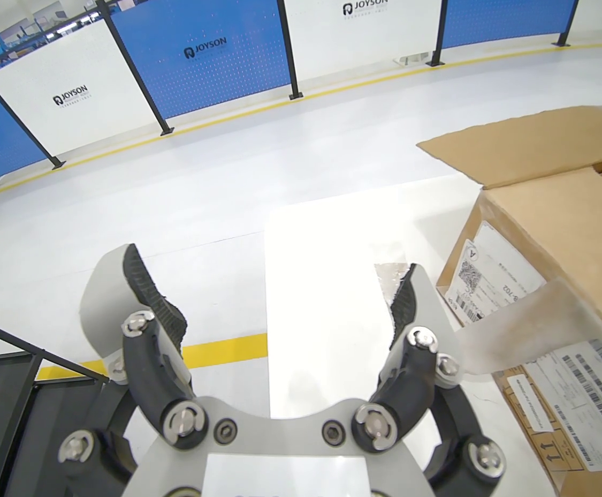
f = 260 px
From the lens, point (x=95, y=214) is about 178 cm away.
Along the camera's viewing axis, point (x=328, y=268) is 40 cm out.
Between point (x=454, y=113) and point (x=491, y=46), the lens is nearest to point (x=454, y=113).
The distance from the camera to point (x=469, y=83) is 223 cm.
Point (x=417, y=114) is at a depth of 200 cm.
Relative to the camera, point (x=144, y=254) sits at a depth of 141 cm.
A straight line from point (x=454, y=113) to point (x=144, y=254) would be 233 cm long.
